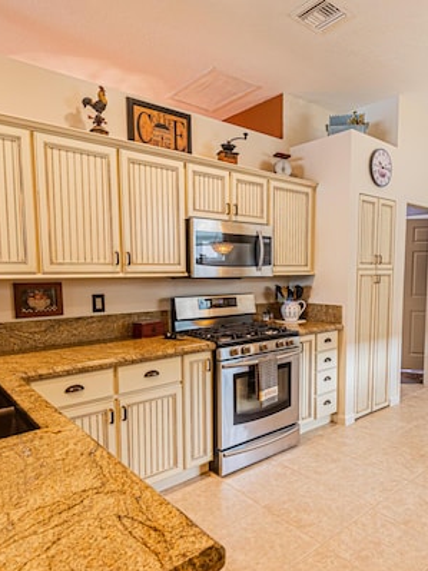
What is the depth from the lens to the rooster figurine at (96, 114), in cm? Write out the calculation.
Edges: (97, 88), (108, 134)
Actual size parallel to the image plane ≈ 30.2 cm
Apparent size = √((108 − 97)² + (134 − 88)²) = 47 px
Focal length ≈ 400 px
Distance = focal length × actual size ÷ apparent size = 400 × 30.2 ÷ 47 = 257.0 cm
